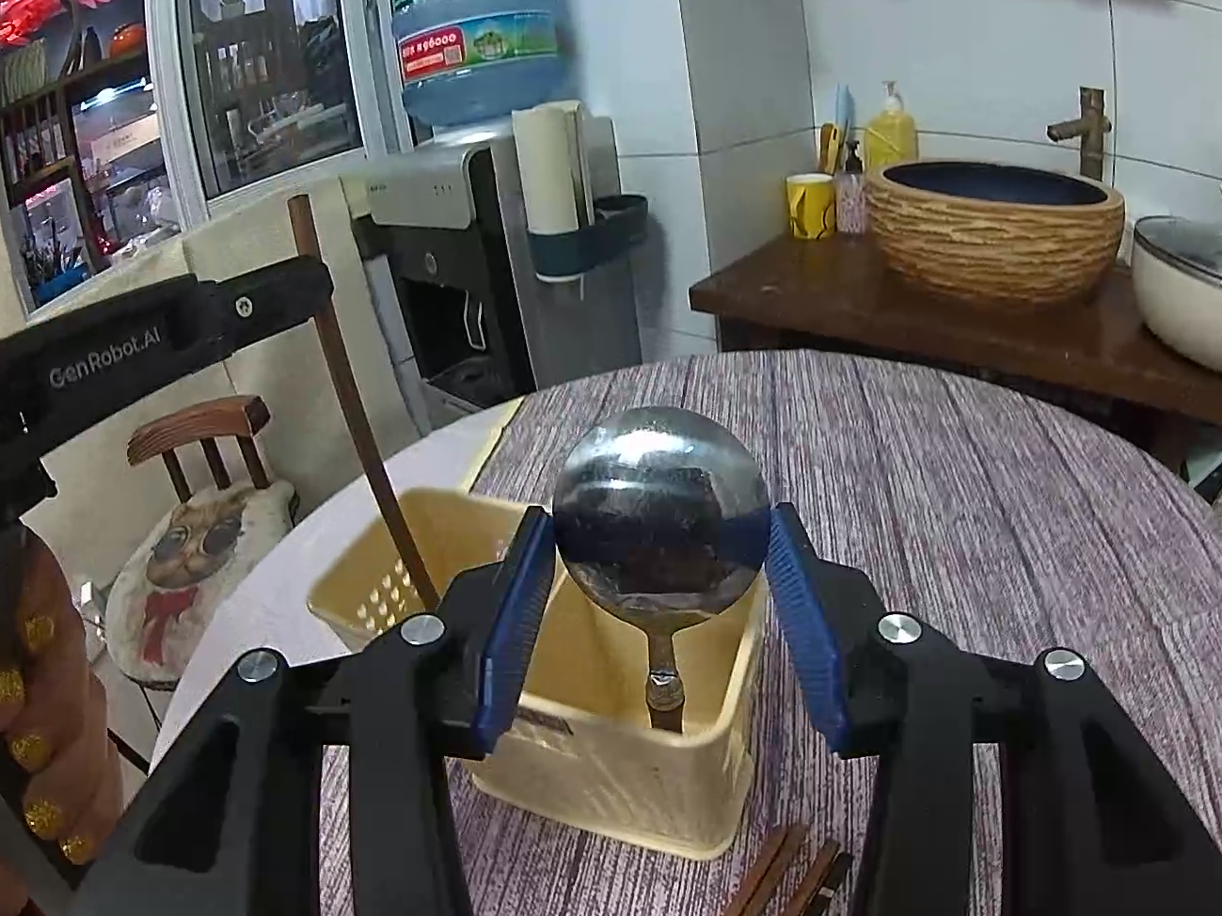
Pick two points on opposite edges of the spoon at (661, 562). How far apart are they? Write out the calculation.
Actual size ≈ 4.4 cm
Opposite edges: (553, 511), (737, 599)
Apparent size = sqrt((737 - 553)^2 + (599 - 511)^2) = 204 px
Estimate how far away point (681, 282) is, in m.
0.921
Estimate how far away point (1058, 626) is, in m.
0.258
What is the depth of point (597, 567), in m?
0.115
